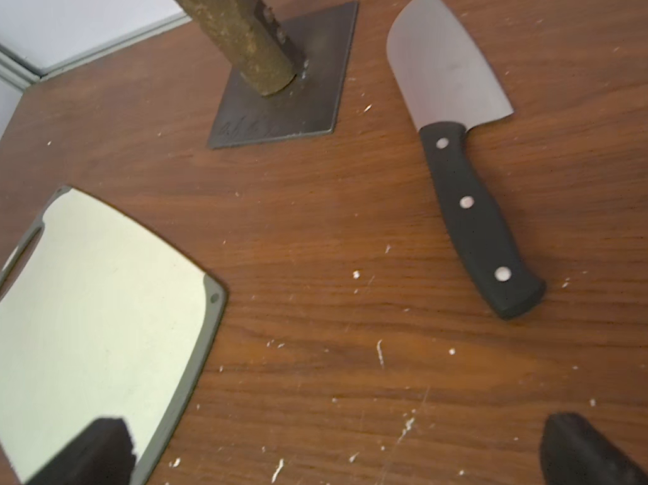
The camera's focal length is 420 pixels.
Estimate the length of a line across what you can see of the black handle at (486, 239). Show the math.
Real size ≈ 13.6 cm
Endpoints: (427, 124), (524, 313)
Size in pixels = √((524 − 427)² + (313 − 124)²) = 212 px
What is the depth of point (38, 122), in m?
0.670
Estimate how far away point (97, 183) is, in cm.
51.1
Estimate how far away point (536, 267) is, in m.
0.248
